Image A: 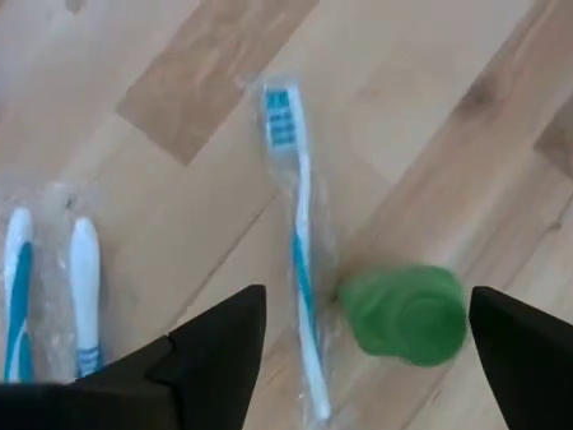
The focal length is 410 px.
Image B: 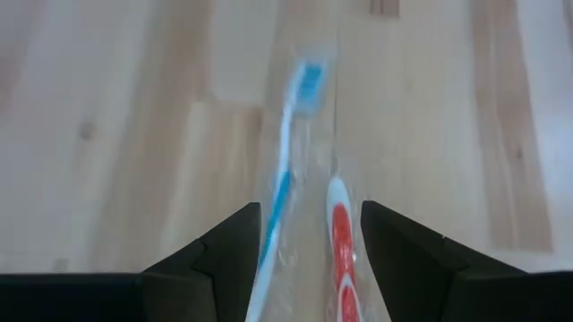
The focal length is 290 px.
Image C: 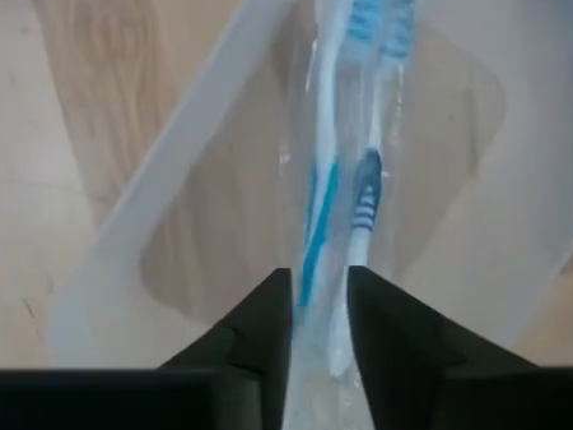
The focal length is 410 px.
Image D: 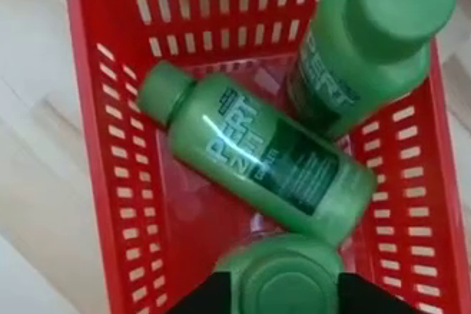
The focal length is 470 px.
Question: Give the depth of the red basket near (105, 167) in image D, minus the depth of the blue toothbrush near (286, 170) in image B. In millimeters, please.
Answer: -28

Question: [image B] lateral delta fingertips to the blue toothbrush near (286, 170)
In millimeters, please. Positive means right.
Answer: -12

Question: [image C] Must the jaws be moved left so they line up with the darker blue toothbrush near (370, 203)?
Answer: No.

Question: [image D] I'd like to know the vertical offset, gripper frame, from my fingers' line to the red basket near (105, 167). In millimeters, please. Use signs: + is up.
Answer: 19

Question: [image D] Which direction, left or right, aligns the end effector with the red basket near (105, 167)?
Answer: left

